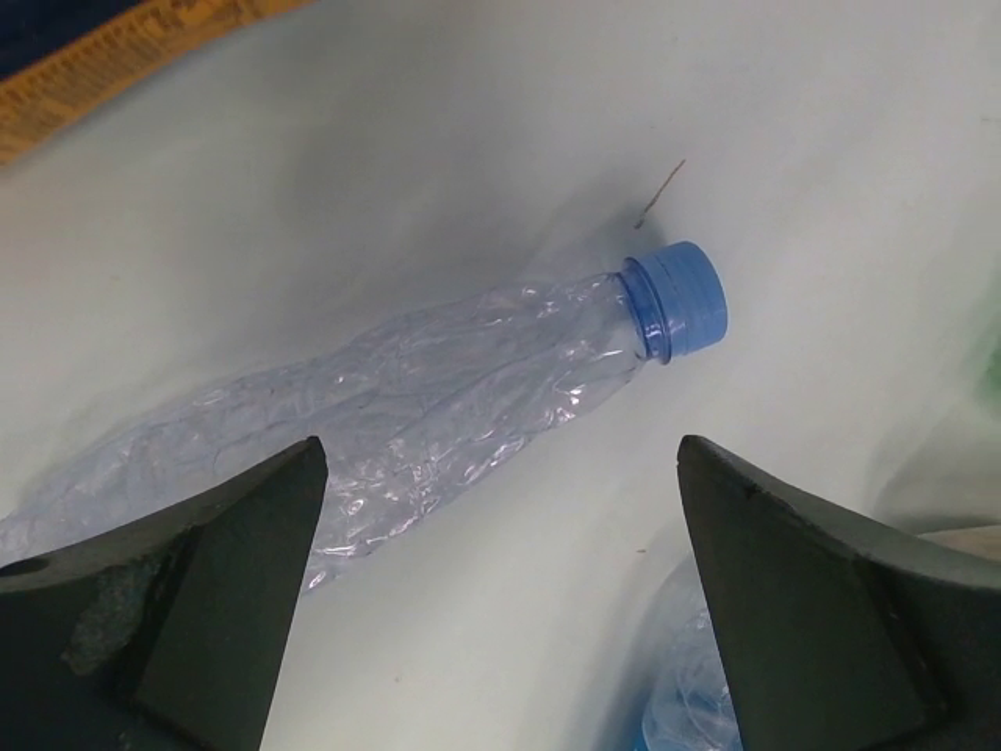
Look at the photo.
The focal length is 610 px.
How much jaw opening does the blue cap located at (673, 282) require, in centimeters?

2.7 centimeters.

What's the depth to the blue cap located at (673, 282), in centimeters?

17.3 centimeters.

